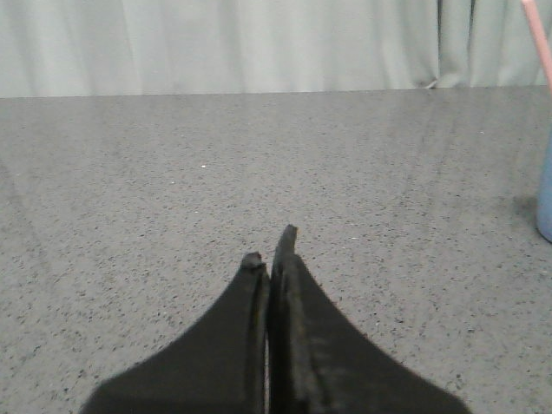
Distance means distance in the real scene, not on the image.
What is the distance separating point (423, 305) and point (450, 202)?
0.514 ft

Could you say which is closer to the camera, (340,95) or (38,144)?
(38,144)

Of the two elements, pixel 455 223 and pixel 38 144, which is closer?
pixel 455 223

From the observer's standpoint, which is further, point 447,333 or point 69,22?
point 69,22

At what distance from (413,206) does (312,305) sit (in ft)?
1.214

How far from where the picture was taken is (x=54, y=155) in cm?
55.6

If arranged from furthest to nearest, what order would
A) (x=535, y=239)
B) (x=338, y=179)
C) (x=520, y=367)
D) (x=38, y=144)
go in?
(x=38, y=144)
(x=338, y=179)
(x=535, y=239)
(x=520, y=367)

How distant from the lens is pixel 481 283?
0.341 meters

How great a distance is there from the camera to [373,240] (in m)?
0.389

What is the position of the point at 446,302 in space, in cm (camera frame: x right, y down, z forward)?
(12.7, 7.1, 32.4)

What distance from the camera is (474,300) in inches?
12.79

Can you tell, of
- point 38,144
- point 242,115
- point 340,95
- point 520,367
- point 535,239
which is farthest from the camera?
point 340,95

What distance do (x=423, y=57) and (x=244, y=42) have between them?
0.309 metres

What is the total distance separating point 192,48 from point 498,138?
49.3 cm

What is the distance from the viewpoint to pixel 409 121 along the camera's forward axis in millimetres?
629

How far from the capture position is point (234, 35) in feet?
2.295

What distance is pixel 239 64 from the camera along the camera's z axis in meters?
0.727

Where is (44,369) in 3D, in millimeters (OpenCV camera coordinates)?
(-149, 105, 283)

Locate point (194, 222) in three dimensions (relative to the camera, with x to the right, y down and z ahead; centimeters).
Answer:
(-8.0, 1.5, 42.1)

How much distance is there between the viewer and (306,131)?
0.607m

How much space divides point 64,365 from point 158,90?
1.843 feet

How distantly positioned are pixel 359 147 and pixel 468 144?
0.466ft

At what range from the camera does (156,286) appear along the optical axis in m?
0.345
